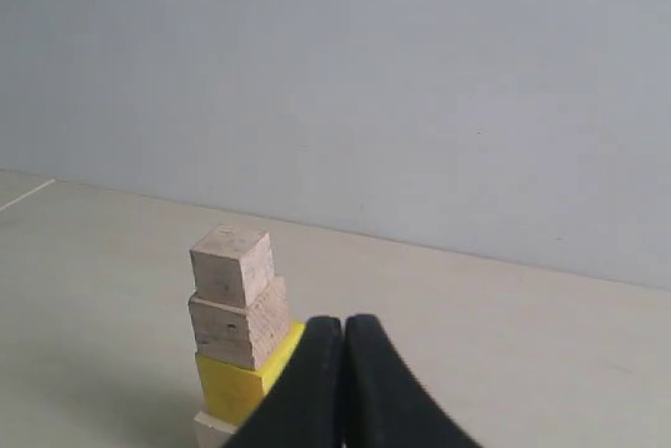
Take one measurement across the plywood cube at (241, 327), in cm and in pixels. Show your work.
Actual size ≈ 6.8 cm
Edges: (195, 338), (289, 317)
Size in pixels = √((289 − 195)² + (338 − 317)²) = 96 px
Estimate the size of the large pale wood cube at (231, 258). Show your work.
Actual size ≈ 5.5 cm
Edges: (227, 226), (238, 305)
Size in pixels = √((238 − 227)² + (305 − 226)²) = 80 px
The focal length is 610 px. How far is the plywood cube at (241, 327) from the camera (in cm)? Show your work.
Distance = focal length × actual size ÷ size in pixels = 610 × 6.8 ÷ 96 = 43.2 cm
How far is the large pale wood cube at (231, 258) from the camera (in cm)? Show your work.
Distance = focal length × actual size ÷ size in pixels = 610 × 5.5 ÷ 80 = 41.9 cm
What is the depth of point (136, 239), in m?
0.892
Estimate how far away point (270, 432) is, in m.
0.077
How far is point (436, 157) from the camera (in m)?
0.743
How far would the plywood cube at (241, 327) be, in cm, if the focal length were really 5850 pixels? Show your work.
Distance = focal length × actual size ÷ size in pixels = 5850 × 6.8 ÷ 96 = 414.4 cm
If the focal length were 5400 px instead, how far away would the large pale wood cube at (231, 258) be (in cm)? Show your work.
Distance = focal length × actual size ÷ size in pixels = 5400 × 5.5 ÷ 80 = 371.2 cm
